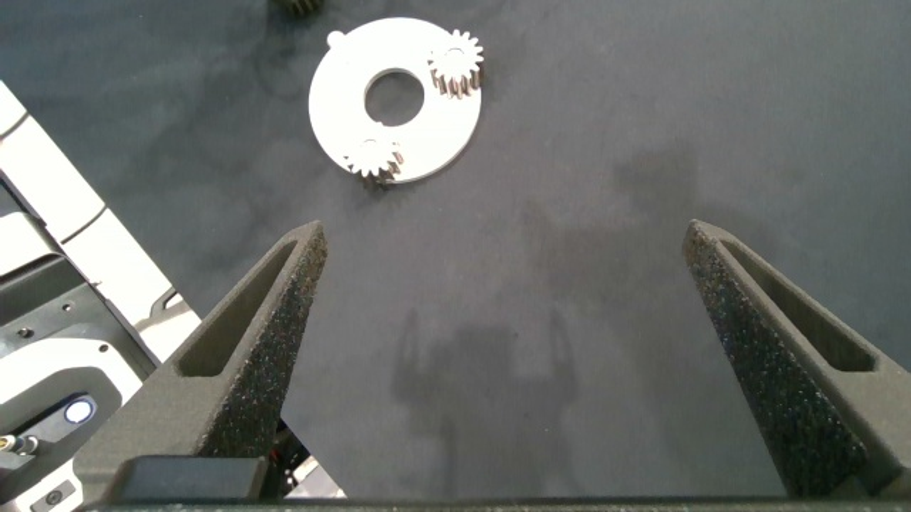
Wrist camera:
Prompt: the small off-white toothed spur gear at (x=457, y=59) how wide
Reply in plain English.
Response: Just about 0.04 meters.

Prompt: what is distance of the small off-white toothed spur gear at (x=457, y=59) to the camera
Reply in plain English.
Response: Close to 0.35 meters.

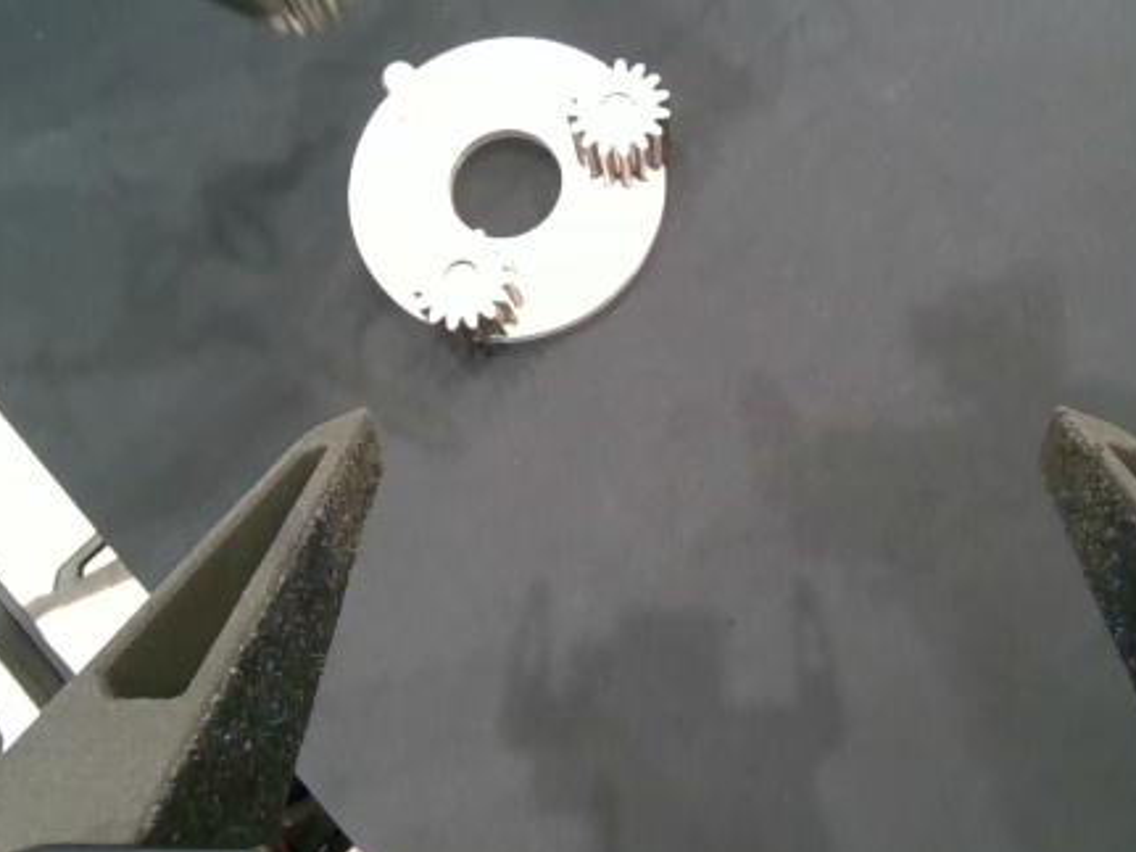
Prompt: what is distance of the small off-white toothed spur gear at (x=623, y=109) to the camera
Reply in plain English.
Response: Close to 0.35 meters.

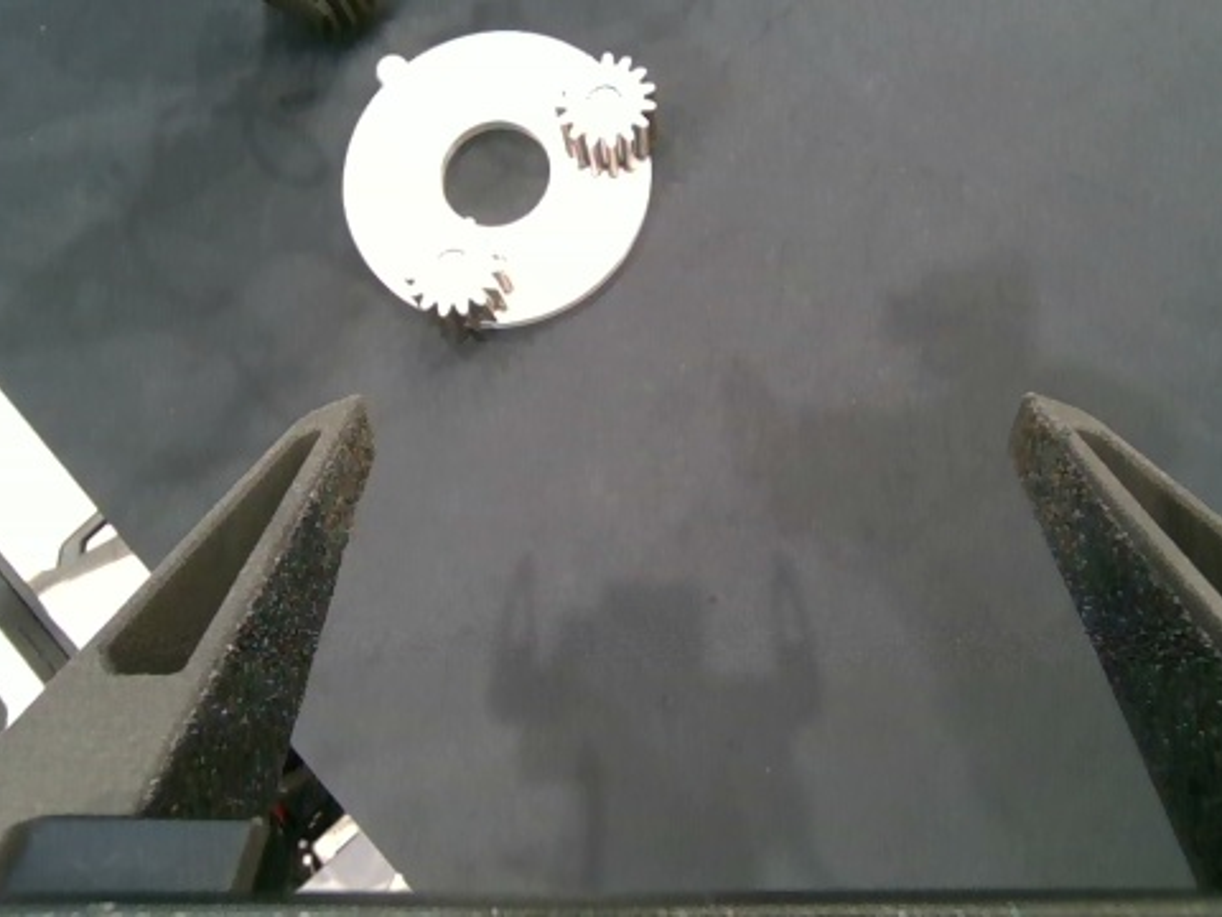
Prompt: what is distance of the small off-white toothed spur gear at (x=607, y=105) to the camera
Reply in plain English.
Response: Close to 0.35 meters.

